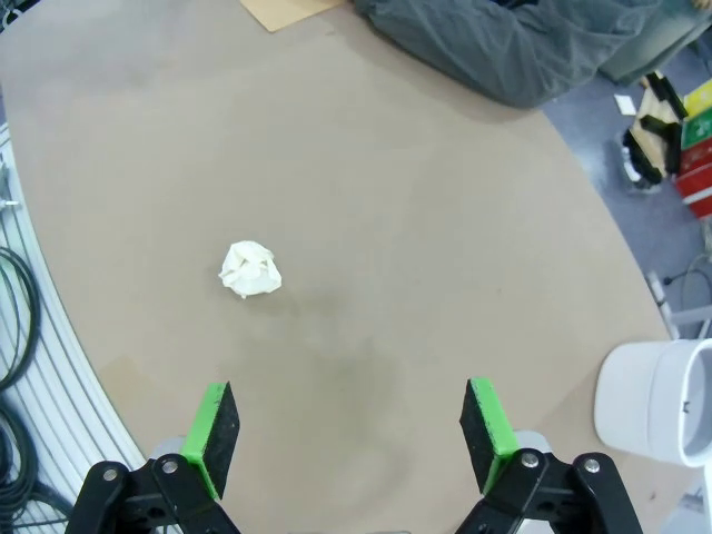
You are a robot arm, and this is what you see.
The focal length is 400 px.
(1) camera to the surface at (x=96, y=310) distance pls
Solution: about 34.1 cm
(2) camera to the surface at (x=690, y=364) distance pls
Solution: about 28.0 cm
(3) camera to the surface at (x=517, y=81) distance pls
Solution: about 39.2 cm
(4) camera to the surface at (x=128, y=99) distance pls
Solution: about 37.6 cm
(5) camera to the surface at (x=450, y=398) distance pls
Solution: about 38.0 cm
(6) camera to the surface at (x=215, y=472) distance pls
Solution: about 10.1 cm
